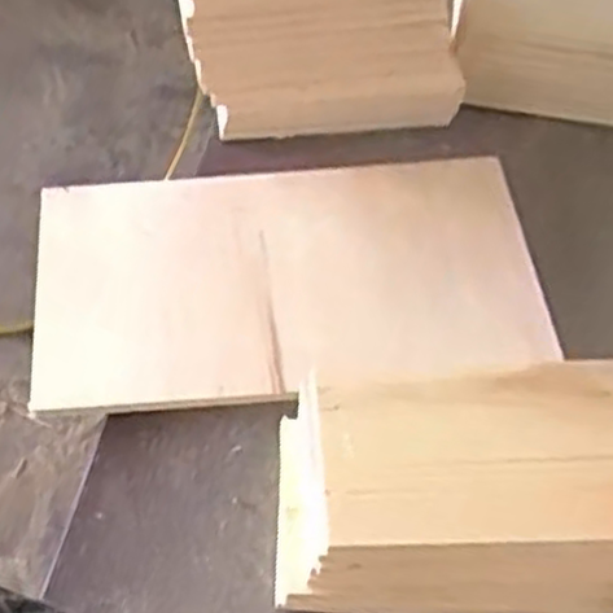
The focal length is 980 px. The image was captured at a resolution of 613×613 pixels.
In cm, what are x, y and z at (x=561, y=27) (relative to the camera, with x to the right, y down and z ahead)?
(18.9, -20.7, 78.0)

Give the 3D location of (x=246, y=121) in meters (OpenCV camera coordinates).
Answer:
(-0.046, -0.141, 0.762)

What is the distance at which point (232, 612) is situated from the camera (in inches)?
21.42

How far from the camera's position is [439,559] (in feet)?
1.67

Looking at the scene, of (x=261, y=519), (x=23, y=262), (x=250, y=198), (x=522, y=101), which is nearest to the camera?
(x=261, y=519)

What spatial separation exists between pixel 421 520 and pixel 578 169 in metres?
0.41

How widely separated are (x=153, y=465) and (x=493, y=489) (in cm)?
20.9

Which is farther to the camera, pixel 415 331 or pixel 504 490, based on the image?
pixel 415 331

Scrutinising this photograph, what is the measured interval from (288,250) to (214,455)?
167 millimetres

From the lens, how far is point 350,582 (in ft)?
1.71

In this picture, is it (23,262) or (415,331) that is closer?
(415,331)

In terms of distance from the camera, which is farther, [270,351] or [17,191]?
[17,191]

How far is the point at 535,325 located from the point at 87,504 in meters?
0.32

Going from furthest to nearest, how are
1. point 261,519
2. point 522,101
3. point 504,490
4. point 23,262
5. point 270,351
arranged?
point 23,262
point 522,101
point 270,351
point 261,519
point 504,490

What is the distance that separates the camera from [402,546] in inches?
19.77

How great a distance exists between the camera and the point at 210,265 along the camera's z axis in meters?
0.69

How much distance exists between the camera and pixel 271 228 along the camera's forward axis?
71.1 cm

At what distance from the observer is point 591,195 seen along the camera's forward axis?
81.5cm

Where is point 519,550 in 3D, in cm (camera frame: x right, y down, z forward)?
(10.9, 12.6, 51.1)

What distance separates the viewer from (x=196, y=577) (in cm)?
55.8

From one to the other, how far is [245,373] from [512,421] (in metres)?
0.17

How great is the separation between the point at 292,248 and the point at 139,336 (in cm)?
12.8

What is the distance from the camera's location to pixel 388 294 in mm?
694
